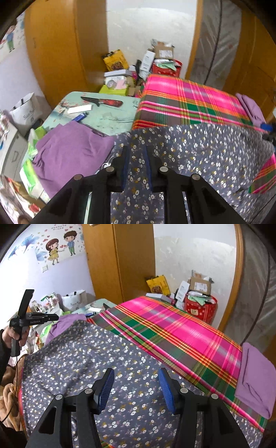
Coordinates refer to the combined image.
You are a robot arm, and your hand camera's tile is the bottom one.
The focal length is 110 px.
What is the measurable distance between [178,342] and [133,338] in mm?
132

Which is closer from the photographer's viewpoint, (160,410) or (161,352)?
(160,410)

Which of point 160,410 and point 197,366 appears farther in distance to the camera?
point 197,366

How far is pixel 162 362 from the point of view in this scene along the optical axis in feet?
0.766

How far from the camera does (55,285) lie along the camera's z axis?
3.420ft

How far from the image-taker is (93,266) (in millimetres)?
916

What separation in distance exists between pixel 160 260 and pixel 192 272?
46.3 centimetres

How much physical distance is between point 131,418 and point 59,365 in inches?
9.63

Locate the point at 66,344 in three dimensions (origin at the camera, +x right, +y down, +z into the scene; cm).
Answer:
(-24.0, 0.5, 30.3)

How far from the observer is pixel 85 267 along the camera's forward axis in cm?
119.3

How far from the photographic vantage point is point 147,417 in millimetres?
161

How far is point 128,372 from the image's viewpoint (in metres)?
0.231

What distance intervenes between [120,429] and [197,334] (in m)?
0.329

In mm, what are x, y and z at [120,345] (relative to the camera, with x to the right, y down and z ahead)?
(-47, 8, 285)

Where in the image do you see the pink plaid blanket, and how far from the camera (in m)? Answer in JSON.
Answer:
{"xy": [172, 331], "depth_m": 0.321}

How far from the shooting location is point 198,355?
249mm

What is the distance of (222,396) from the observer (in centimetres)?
16.4

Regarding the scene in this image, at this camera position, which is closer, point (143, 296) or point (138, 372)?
point (138, 372)
